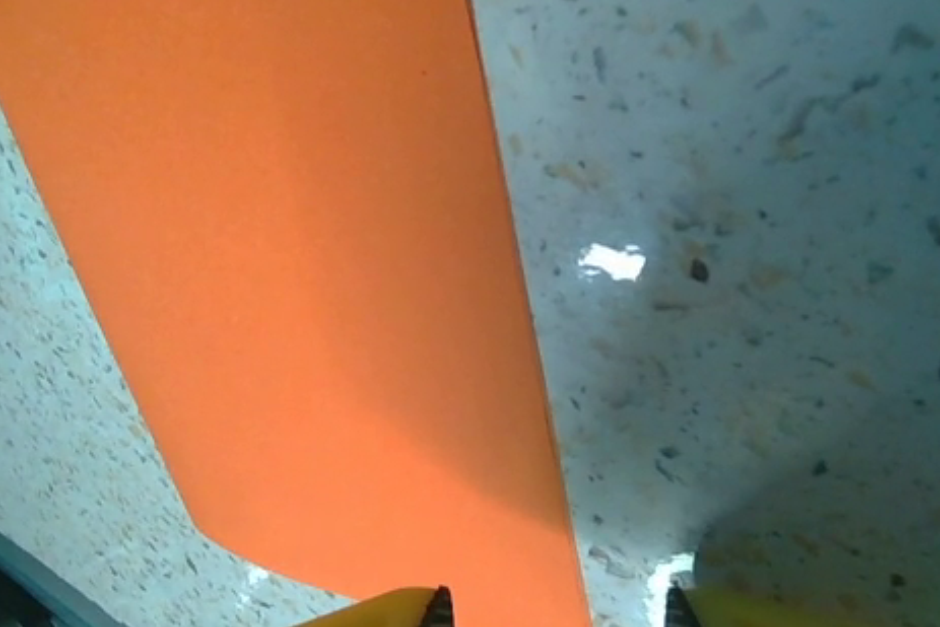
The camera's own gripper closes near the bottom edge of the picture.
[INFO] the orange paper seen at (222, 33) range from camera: 9.5 cm
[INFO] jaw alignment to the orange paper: 4.0 cm left; 6.2 cm up
